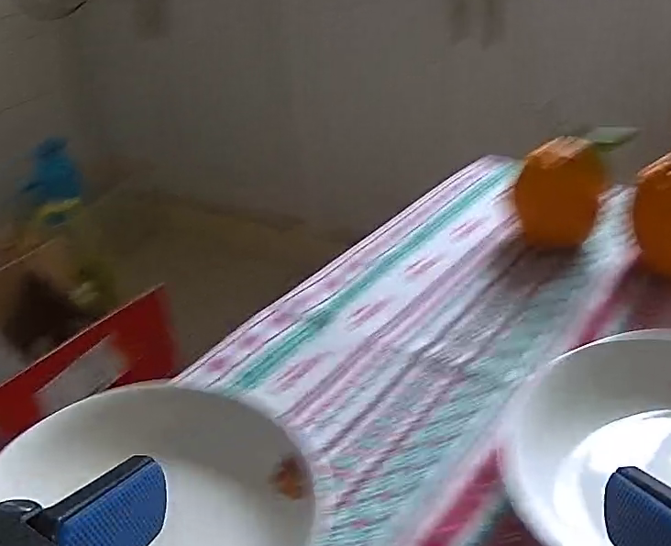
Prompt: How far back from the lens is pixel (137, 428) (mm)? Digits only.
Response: 364

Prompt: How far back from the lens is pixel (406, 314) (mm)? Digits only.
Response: 470

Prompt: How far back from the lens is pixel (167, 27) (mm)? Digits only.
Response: 1581

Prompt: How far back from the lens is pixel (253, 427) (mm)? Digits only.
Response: 345

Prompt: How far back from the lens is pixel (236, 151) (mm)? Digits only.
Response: 1647

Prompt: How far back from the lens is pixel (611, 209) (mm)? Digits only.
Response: 579

